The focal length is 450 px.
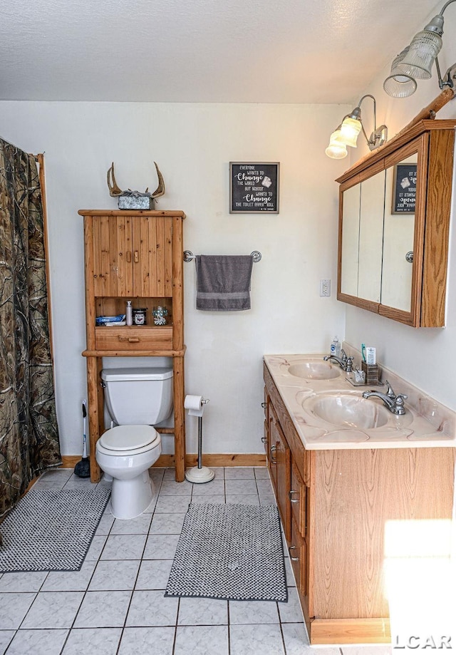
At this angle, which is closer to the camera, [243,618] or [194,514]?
[243,618]

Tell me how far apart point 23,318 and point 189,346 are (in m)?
1.04

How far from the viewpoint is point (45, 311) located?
113 inches

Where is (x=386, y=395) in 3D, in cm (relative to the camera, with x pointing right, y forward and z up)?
(70, 198, -30)

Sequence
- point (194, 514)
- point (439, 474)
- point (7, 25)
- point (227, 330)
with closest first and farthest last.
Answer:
point (439, 474) → point (7, 25) → point (194, 514) → point (227, 330)

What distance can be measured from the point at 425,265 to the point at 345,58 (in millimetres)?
1236

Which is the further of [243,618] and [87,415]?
[87,415]

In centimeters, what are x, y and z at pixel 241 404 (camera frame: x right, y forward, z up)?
(10, 311, -53)

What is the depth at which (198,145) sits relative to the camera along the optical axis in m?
2.88

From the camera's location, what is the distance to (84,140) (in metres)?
2.86

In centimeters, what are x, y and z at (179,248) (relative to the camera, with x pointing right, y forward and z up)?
(-30, 276, 49)

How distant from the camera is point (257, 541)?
2297 mm

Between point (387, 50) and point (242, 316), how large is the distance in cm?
166

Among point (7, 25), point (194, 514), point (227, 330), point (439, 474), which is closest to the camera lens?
point (439, 474)

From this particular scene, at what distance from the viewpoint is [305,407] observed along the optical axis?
1965mm

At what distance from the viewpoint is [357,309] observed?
108 inches

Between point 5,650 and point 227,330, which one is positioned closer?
point 5,650

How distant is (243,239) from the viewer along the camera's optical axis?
2.96 m

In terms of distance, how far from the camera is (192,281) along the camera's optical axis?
2984 mm

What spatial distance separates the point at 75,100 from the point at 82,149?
29cm

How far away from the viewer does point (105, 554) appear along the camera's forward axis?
2.22 m

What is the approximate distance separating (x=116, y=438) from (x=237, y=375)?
3.02 feet

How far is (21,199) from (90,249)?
494mm
